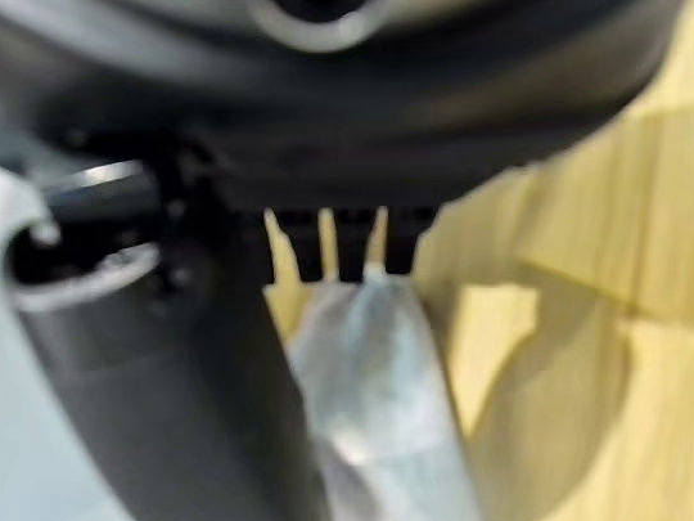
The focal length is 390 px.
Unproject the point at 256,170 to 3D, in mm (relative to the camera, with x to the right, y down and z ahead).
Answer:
(-14, -14, 62)

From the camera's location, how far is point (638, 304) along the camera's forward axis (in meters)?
0.107

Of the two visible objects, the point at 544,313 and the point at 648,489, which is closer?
the point at 648,489

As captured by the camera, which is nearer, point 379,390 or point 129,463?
point 129,463

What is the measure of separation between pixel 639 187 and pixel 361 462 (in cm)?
12.5

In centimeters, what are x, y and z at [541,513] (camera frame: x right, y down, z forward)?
(5.9, 7.7, 11.4)

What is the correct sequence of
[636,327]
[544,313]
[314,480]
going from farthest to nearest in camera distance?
[544,313], [636,327], [314,480]

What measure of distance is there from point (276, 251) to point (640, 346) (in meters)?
0.200

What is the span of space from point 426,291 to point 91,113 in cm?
15.7

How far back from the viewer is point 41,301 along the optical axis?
0.168 ft

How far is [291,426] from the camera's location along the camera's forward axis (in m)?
0.075

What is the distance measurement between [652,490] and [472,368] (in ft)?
0.211

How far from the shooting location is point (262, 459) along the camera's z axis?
7.0 cm

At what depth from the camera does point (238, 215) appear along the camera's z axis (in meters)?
0.074

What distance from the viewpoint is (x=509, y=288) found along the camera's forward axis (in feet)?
0.479

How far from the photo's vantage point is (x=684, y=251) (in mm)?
101

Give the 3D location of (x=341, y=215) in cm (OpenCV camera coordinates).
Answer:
(-0.2, -1.3, 11.2)

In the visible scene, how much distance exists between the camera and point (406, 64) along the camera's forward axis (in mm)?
48

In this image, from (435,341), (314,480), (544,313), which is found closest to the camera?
(314,480)

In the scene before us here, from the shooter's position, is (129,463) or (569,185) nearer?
(129,463)

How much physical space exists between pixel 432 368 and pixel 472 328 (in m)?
0.023

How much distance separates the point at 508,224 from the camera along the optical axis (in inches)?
6.10

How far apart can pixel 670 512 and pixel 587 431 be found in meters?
0.024
